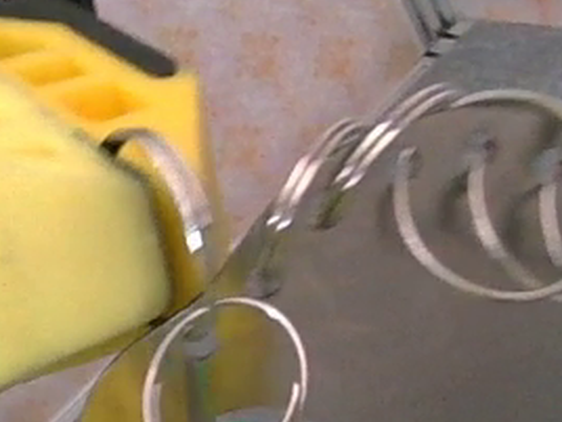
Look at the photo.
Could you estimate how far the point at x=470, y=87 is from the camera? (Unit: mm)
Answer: Around 791mm
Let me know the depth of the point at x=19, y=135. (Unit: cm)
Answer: Around 9.0cm
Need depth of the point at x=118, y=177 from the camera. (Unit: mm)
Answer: Around 83mm
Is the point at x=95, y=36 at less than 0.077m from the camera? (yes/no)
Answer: No
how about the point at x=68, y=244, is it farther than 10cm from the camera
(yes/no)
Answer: No
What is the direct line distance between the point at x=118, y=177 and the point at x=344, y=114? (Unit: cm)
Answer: Around 85.8cm
